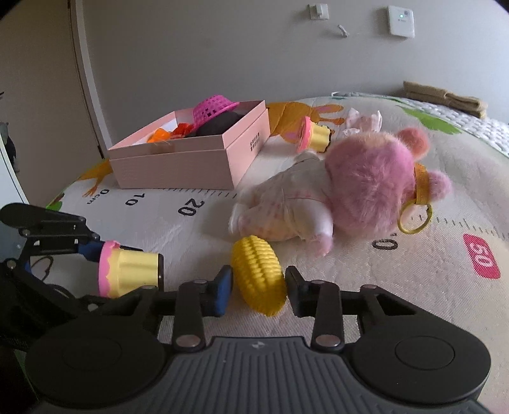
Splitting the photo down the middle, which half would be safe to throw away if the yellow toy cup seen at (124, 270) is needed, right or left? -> right
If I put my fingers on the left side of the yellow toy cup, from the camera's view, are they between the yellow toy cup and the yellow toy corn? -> no
